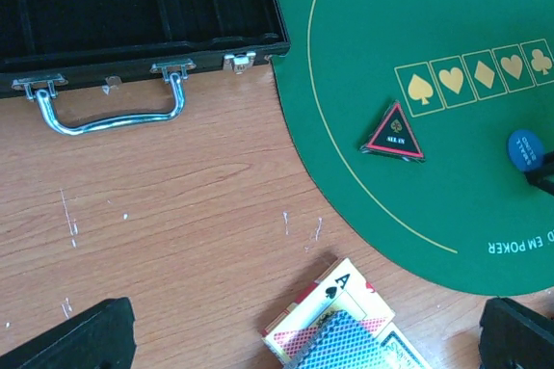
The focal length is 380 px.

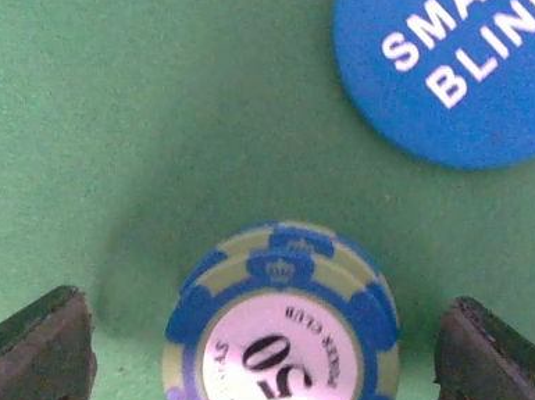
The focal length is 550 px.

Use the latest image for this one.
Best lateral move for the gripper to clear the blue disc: left.
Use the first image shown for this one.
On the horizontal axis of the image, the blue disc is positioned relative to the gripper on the right.
